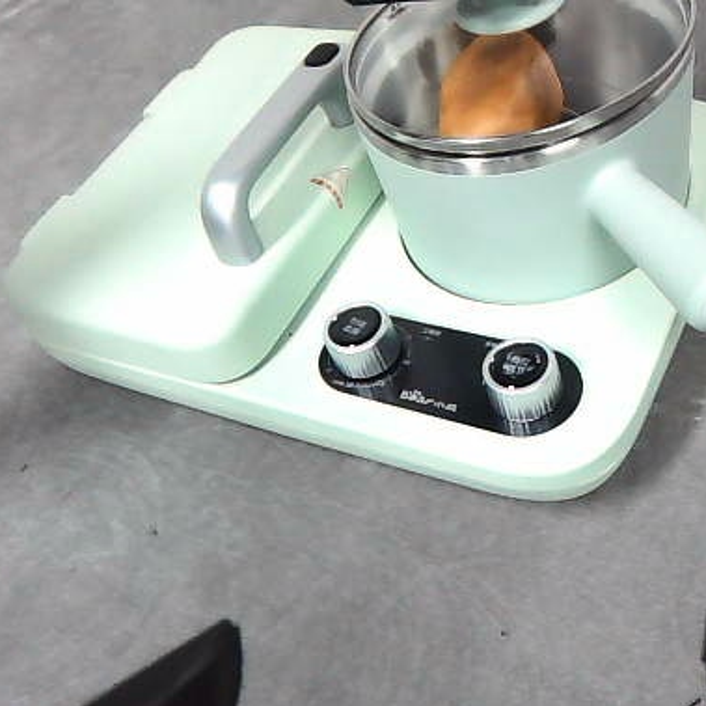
Question: What lateral offset separates the orange-brown potato located at <503, 88> from the gripper's fingertips (m)?
Answer: right by 0.014

